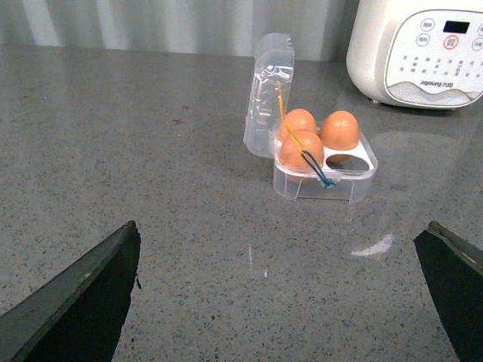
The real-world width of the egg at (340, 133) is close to 38 millimeters.
